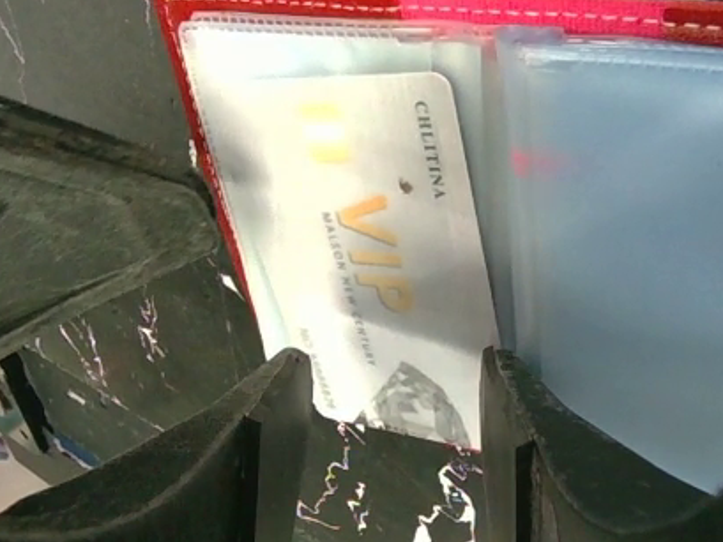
### how far apart the surface at (407, 200) and the surface at (674, 378)
A. 0.057 m
B. 0.099 m
A.

### camera to the surface at (407, 200) distance pls
A. 0.067 m
B. 0.142 m
B.

### How long would a straight line from the surface at (633, 113) to the surface at (172, 532) be?
A. 0.157 m
B. 0.082 m
B.

### Let me know the depth of the surface at (586, 373).
A. 0.079 m
B. 0.045 m
C. 0.026 m
D. 0.137 m
D.

### What distance separates the surface at (633, 113) from the camera?
A. 0.053 m
B. 0.075 m
C. 0.154 m
D. 0.108 m
D.

### distance camera the surface at (540, 511)
A. 0.077 m
B. 0.036 m
A.

### I need to know if the surface at (172, 532) is closer than 0.1 m to the camera.
A. No
B. Yes
B.

